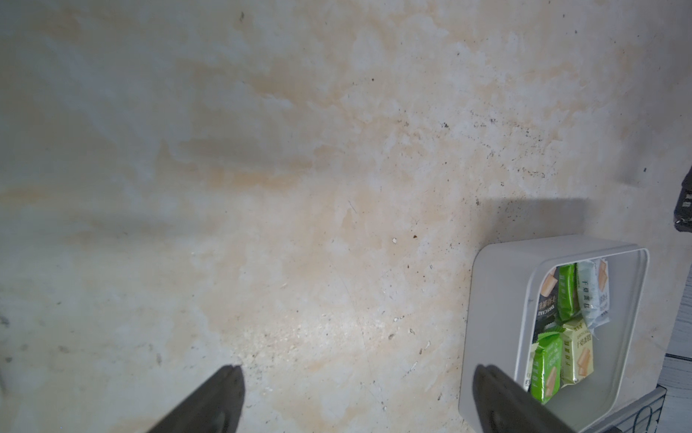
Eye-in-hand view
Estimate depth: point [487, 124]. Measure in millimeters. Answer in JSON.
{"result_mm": 218}

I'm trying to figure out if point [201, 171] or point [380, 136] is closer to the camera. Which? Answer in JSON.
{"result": "point [201, 171]"}

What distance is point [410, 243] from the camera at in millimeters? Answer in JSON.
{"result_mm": 204}

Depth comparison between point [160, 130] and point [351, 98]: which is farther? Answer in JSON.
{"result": "point [351, 98]"}

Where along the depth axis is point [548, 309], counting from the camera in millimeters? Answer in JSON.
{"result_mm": 257}

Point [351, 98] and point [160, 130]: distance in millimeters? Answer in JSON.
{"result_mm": 111}

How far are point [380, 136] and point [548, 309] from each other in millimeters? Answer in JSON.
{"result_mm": 246}

